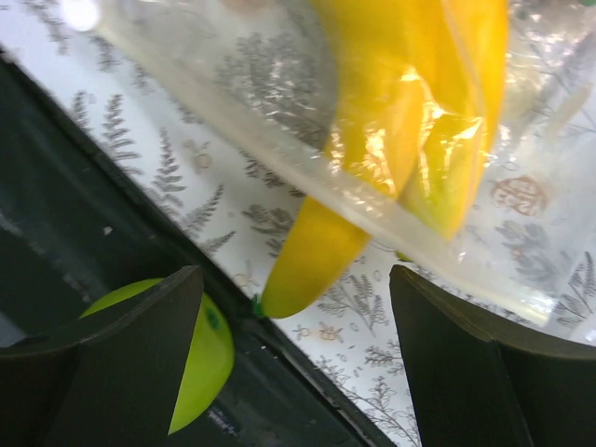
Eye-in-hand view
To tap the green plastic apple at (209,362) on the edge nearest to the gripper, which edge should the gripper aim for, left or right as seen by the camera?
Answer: right
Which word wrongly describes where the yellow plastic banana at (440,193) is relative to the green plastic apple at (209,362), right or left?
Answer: left
